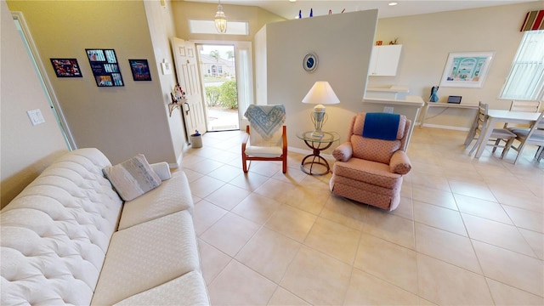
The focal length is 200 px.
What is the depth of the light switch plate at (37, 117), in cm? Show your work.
Opposite edges: (32, 109), (39, 124)
Real size: about 12.4 cm
Size in the image = sqrt((39 - 32)^2 + (124 - 109)^2) = 17 px
Distance = focal length * real size / size in the image = 200 * 12.4 / 17 = 145.9 cm
